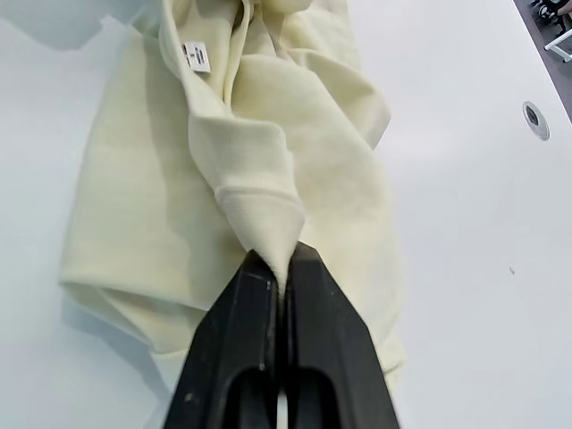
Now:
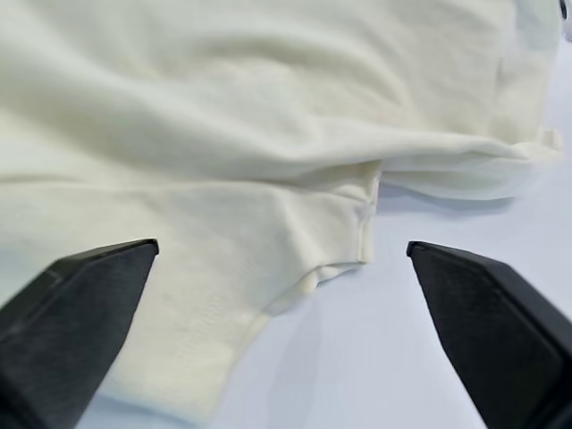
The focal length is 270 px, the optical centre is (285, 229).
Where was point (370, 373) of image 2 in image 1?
out of view
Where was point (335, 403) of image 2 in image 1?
out of view
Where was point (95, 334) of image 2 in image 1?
on the gripper
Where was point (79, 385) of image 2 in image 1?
on the gripper
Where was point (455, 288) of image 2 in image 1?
on the gripper
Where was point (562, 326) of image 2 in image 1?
on the gripper
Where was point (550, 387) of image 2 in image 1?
on the gripper
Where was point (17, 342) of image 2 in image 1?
on the gripper
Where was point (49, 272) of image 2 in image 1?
on the gripper
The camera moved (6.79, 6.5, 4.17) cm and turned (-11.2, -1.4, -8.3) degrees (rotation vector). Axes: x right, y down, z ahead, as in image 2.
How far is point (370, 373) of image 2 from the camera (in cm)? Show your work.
Match in image 1: out of view, so can't triangulate
Estimated depth ≈ 14.6 cm
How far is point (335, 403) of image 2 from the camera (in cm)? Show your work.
Match in image 1: out of view, so can't triangulate
Estimated depth ≈ 13.6 cm
